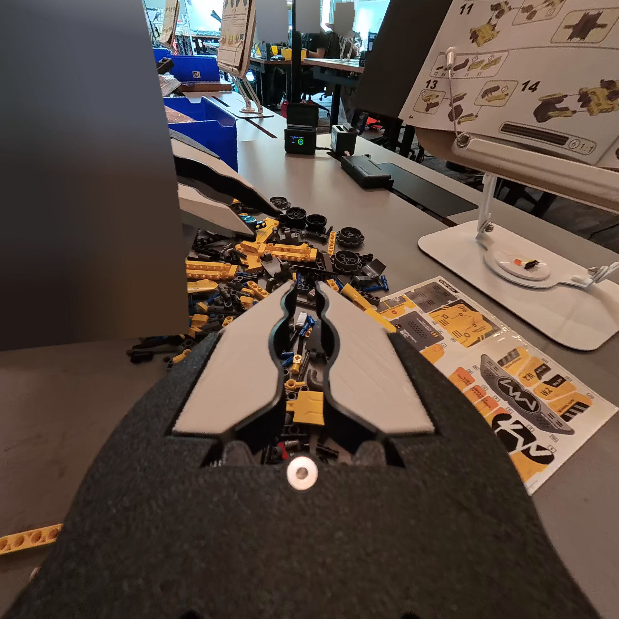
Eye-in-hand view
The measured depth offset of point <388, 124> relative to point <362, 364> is 2246 mm.
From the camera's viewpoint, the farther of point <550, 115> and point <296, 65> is point <296, 65>.
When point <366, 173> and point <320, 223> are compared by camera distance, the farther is point <366, 173>.
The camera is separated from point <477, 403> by 214 mm.
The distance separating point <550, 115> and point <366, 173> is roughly 329 mm.
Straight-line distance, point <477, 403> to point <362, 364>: 188 mm.
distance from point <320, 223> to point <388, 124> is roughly 2588 mm
